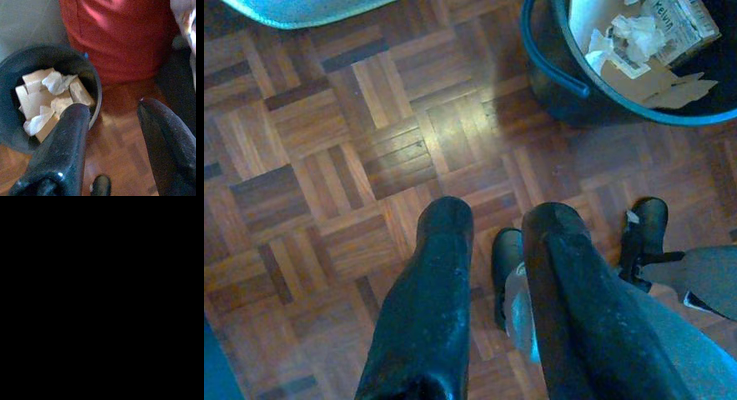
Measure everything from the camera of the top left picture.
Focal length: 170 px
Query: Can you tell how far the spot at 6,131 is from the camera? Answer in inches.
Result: approximately 18.6 inches
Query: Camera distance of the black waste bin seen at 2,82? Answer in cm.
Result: approximately 50.8 centimetres
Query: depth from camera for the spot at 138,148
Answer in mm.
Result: approximately 675 millimetres
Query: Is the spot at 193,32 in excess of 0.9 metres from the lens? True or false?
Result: false
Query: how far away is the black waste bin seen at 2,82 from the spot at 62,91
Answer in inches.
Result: approximately 6.8 inches
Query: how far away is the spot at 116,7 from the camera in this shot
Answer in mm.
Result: approximately 403 millimetres
